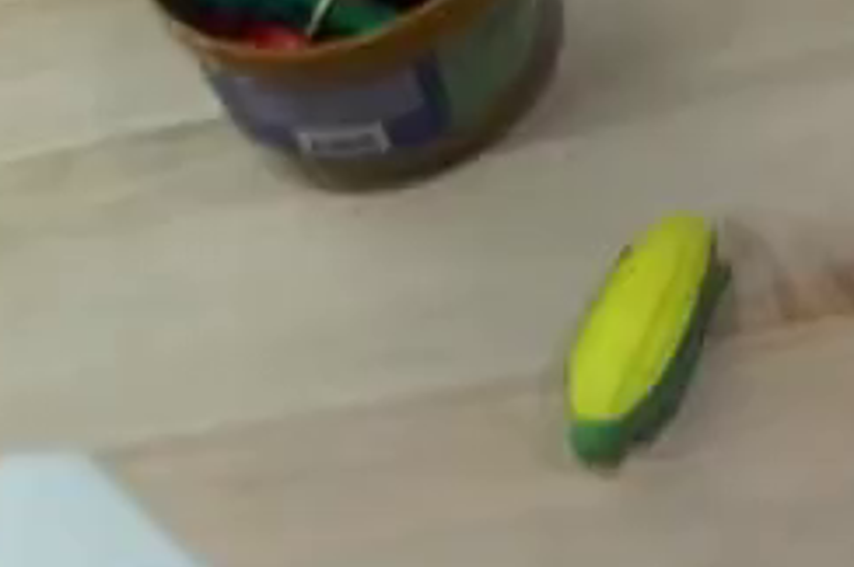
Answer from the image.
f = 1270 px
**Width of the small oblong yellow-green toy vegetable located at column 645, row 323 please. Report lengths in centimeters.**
3.6 centimeters

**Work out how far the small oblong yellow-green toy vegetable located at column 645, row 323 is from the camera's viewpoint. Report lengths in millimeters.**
398 millimeters

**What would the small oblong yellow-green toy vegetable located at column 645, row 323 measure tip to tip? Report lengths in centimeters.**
9.0 centimeters

